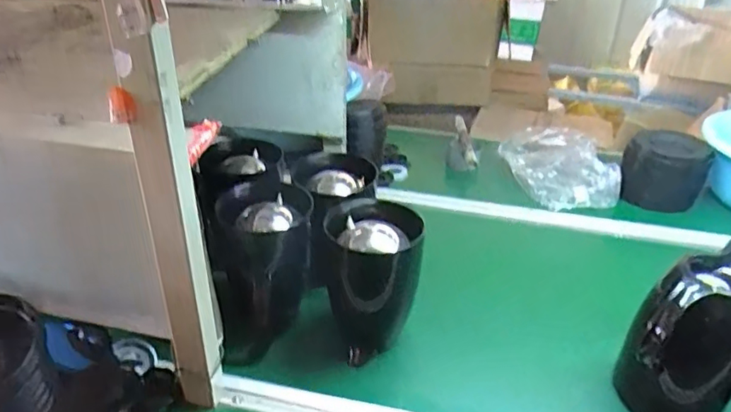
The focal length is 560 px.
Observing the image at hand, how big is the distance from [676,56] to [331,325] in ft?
7.956

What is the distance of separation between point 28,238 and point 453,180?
2.885 feet

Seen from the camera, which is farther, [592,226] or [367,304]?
[592,226]

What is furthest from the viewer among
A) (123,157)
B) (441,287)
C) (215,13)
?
(441,287)

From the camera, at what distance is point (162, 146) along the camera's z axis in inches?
21.84

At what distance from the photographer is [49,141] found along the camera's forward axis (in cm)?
59.1

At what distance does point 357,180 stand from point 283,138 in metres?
0.301

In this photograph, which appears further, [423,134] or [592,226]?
[423,134]

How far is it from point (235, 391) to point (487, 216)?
2.055 feet

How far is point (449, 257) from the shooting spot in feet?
3.856

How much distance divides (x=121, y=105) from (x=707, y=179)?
3.622 ft

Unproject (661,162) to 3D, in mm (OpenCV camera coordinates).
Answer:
(593, -87, 1131)

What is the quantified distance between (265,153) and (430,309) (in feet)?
1.688

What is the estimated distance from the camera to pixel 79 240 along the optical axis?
723mm

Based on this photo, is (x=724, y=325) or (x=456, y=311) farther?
(x=456, y=311)

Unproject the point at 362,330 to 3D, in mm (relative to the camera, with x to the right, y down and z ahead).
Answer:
(-4, 171, 781)

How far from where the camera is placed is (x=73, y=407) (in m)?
0.638

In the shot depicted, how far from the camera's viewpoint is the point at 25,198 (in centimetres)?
67.7

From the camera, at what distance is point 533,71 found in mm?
2020

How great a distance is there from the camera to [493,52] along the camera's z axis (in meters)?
1.882

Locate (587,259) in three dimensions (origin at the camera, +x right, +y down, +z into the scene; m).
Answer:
(0.443, 0.107, 1.129)

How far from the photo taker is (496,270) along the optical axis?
3.855 ft

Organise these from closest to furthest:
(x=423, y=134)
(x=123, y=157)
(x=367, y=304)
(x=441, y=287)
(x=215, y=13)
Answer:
(x=123, y=157)
(x=367, y=304)
(x=215, y=13)
(x=441, y=287)
(x=423, y=134)
